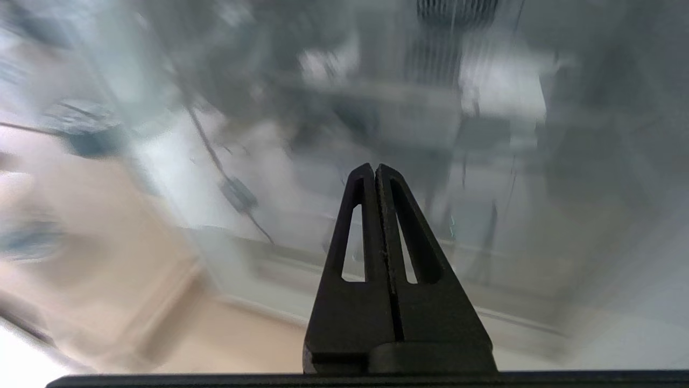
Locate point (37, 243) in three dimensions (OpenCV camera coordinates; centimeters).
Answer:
(-42.6, 6.8, 48.3)

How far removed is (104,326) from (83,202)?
0.240 meters

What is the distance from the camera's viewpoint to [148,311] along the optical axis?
0.367 meters

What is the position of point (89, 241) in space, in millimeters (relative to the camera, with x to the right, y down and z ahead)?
(-351, 65, 479)

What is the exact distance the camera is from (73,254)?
46.5 cm

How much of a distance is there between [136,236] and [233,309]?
196mm

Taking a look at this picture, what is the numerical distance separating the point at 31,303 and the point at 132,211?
156mm

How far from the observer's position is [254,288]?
0.397 metres

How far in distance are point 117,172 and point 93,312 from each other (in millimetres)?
265

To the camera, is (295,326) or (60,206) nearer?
(295,326)

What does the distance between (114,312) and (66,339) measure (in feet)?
0.166

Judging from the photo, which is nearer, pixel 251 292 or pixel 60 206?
pixel 251 292

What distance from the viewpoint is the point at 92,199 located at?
0.541 m

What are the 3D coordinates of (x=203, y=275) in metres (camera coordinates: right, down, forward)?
(-0.169, 0.095, 0.416)

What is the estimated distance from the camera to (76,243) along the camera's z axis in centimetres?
47.9

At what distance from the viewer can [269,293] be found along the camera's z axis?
1.281ft

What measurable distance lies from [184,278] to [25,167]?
452mm

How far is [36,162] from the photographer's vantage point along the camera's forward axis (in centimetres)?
62.0

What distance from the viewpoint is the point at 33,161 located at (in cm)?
62.0

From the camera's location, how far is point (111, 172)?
0.584 meters

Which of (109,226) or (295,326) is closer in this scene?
(295,326)
